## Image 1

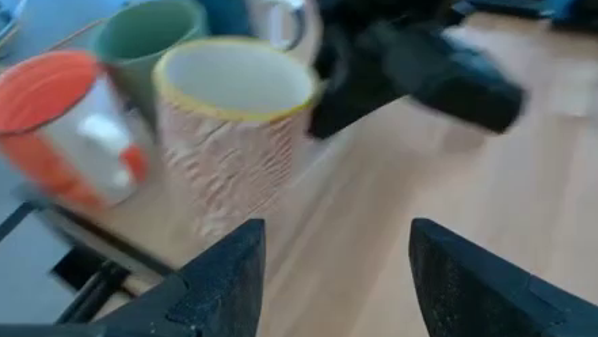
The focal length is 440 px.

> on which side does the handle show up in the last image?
left
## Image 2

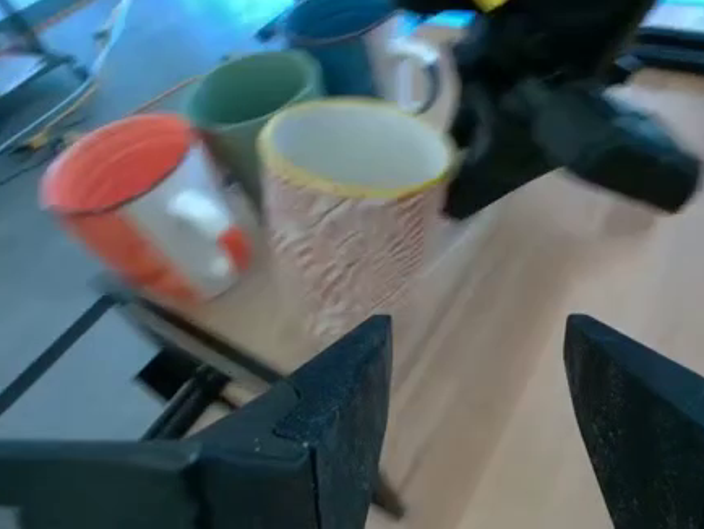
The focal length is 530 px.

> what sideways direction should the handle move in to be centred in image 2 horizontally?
right
